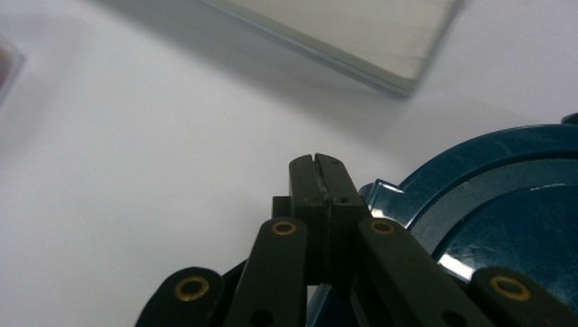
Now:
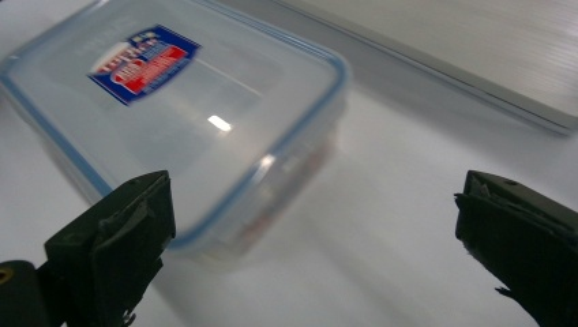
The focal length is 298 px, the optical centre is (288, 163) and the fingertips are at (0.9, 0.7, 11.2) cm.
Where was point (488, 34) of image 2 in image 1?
out of view
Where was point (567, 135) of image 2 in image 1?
[406, 96]
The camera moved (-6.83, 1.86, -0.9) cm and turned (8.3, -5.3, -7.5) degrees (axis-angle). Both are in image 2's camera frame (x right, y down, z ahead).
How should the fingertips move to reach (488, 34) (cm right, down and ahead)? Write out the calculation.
Match in image 1: out of view, so can't triangulate
Depth ≈ 21.5 cm
Right of the camera ≈ 14.6 cm
Down from the camera ≈ -9.4 cm
Offset = (right, down, depth) − fingertips = (14.6, -9.4, 21.5) − (0.9, 0.7, 11.2) = (13.7, -10.1, 10.3) cm
Between the fingers? no
